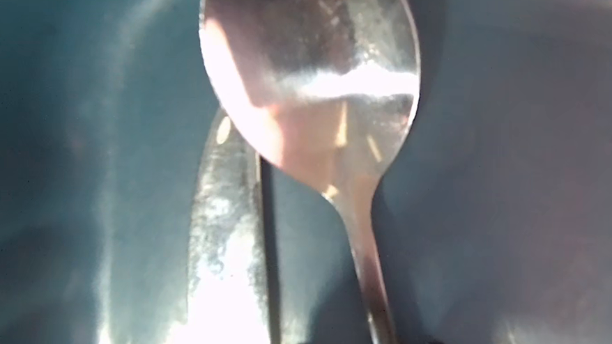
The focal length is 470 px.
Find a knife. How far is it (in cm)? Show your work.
Position in the image: (227, 241)
Endpoints: (186, 301), (268, 294)
Size in pixels = √((268 − 186)² + (301 − 294)²) = 82 px
Physical size ≈ 1.7 cm
Distance from the camera = focal length × physical size ÷ size in pixels = 470 × 1.7 ÷ 82 = 9.7 cm
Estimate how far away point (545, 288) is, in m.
0.091
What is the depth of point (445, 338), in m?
0.094
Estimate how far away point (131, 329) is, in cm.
10.0
